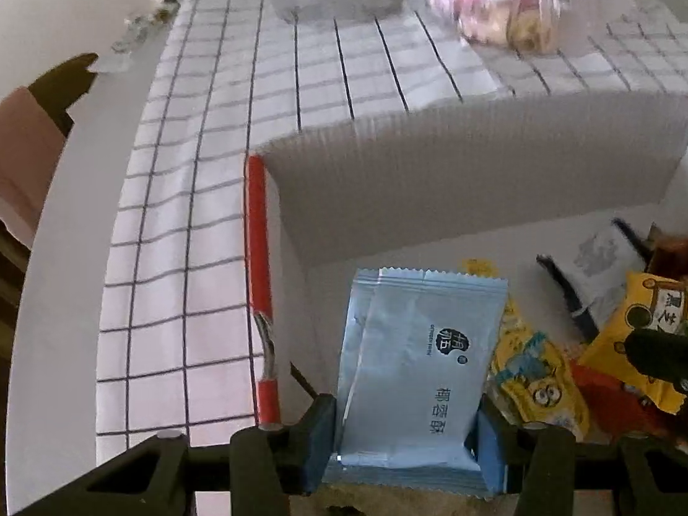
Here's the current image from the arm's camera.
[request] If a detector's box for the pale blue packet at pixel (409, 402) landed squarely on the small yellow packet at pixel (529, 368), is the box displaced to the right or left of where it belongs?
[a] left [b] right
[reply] b
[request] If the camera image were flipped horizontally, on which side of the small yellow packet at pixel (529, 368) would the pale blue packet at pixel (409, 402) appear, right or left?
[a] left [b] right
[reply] b
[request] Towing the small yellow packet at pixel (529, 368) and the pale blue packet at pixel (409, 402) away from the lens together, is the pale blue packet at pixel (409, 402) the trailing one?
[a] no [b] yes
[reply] b
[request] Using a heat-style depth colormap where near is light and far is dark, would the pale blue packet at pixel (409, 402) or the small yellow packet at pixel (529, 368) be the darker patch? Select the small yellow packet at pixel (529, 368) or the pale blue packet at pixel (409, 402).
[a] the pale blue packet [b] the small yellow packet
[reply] b
